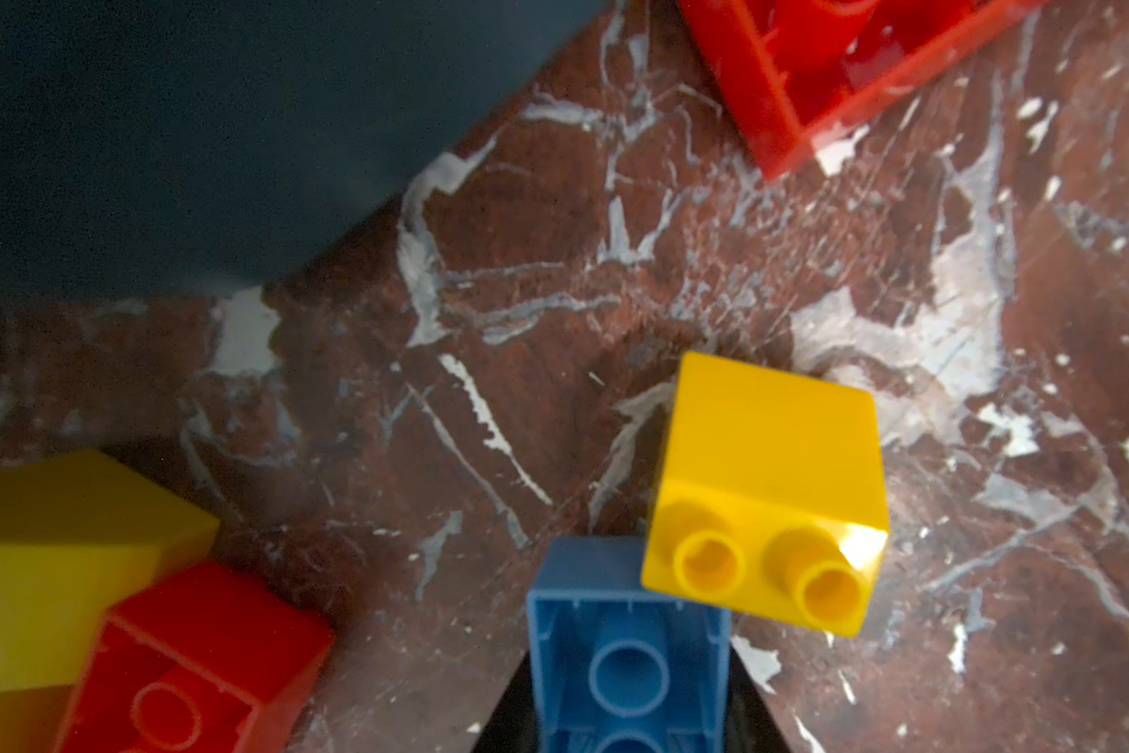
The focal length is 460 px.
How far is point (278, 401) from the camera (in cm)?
9.6
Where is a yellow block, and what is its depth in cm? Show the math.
Position in the image: (769, 511)
Edge pixels: (662, 470), (887, 520)
Size in the image = sqrt((887 - 662)^2 + (520 - 470)^2) = 230 px
True size ≈ 3.1 cm
Distance = focal length * true size / size in the image = 460 * 3.1 / 230 = 6.2 cm
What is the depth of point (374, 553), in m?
0.100
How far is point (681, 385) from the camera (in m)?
0.074
